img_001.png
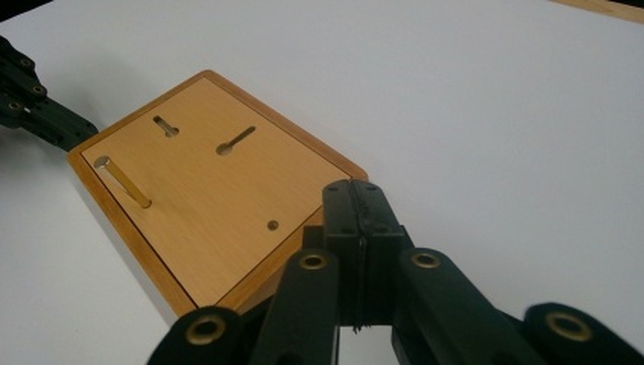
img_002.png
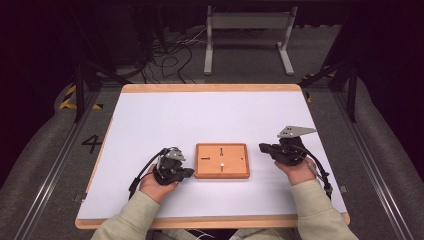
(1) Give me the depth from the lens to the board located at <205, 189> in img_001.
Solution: 7.6 in.
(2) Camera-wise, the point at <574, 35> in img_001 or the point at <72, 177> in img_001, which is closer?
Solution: The point at <72, 177> in img_001.
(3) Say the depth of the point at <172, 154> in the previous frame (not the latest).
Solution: 8.3 in.
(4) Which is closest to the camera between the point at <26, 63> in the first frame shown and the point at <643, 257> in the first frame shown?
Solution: The point at <643, 257> in the first frame shown.
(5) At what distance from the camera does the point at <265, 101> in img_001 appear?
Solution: 10.6 in.
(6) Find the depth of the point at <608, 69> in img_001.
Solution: 9.9 in.
